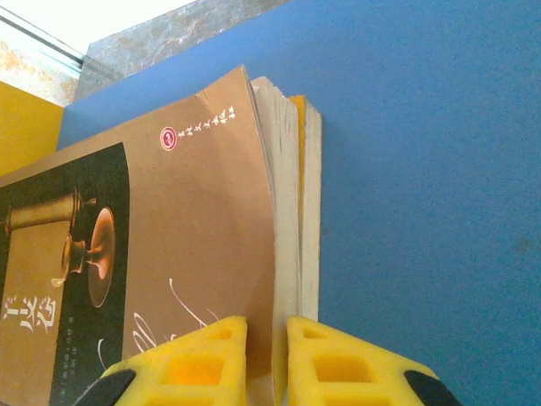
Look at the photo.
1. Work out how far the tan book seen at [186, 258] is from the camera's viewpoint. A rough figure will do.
10 cm.
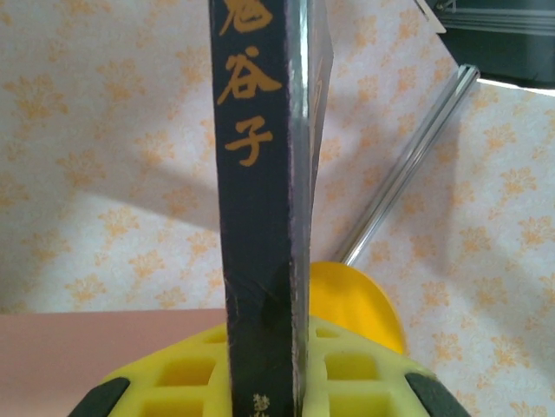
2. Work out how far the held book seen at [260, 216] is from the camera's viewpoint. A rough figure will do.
5 cm.
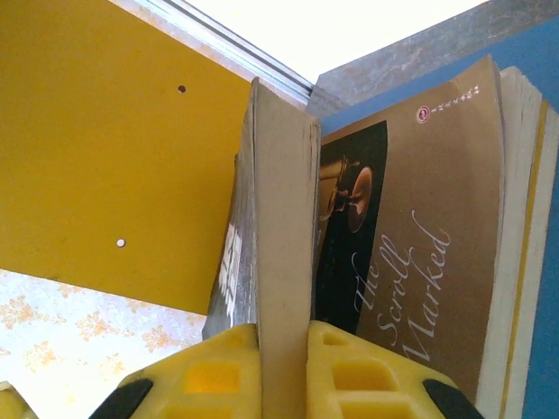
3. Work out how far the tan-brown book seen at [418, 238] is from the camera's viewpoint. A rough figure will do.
15 cm.
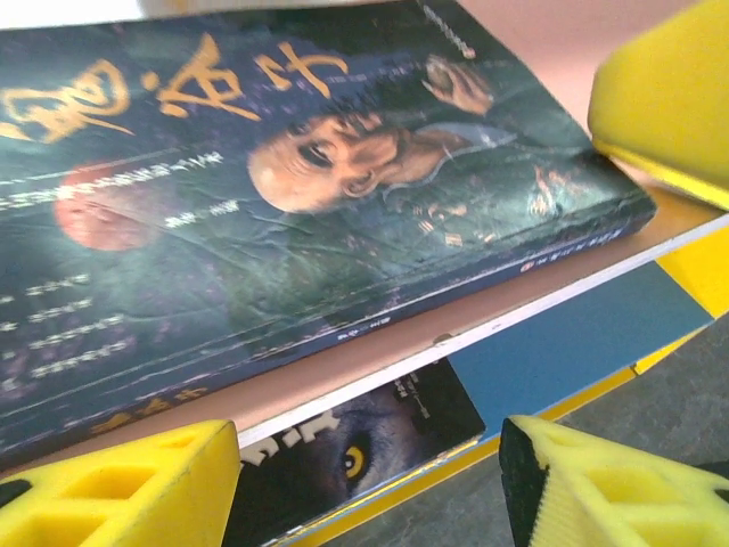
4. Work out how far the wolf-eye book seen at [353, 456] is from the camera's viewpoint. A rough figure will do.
32 cm.
